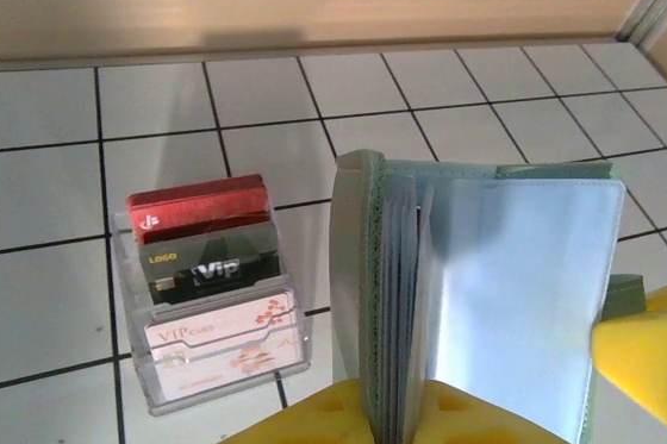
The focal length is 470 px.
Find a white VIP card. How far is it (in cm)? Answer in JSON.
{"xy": [199, 354], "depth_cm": 29.2}
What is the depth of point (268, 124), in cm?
45.4
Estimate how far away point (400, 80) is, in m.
0.529
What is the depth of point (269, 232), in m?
0.315
